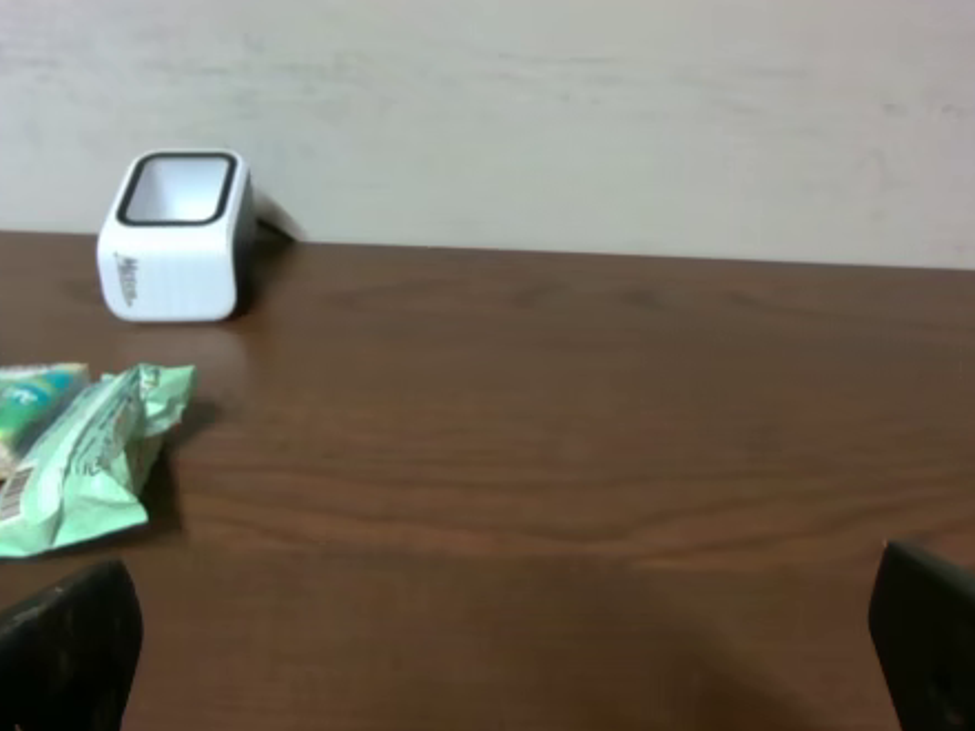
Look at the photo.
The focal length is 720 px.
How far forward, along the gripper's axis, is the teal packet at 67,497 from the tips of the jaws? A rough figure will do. Approx. 17 cm.
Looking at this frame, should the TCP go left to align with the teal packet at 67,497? Yep.
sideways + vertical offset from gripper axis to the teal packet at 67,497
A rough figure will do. Left 18 cm, then down 11 cm.
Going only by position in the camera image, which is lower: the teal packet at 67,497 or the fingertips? The fingertips.
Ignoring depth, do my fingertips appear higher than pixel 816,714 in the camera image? Yep.
